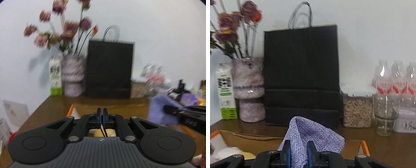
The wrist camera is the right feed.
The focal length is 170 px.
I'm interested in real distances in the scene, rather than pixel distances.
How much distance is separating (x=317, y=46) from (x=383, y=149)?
351 millimetres

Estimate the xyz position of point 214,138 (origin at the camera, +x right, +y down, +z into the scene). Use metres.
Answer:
(-0.224, 0.119, 0.313)

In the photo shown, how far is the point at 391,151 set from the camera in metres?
0.368

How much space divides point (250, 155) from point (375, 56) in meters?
0.521

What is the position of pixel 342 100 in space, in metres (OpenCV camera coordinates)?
(0.095, 0.050, 0.519)

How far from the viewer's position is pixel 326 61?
50.0 centimetres

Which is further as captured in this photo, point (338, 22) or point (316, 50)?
point (338, 22)

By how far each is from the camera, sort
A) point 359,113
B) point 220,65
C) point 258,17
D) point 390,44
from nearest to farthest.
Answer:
point 258,17 < point 359,113 < point 390,44 < point 220,65

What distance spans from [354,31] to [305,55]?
0.711ft

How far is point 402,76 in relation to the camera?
551 millimetres

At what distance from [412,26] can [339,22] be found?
294 mm

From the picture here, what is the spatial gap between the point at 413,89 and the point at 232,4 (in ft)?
2.728

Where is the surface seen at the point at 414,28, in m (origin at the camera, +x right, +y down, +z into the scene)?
(0.396, -0.229, 0.535)

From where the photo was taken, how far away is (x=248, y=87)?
0.553 meters

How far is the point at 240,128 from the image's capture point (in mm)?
532

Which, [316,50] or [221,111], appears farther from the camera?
[221,111]

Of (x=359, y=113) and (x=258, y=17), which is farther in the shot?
(x=359, y=113)

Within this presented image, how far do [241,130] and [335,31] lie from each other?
1.452ft

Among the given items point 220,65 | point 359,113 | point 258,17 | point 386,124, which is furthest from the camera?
point 220,65

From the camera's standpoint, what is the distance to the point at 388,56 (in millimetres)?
572

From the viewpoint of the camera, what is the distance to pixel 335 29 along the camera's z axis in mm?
475

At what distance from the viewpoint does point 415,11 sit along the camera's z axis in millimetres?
522

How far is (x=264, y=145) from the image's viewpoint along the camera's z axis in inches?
12.88
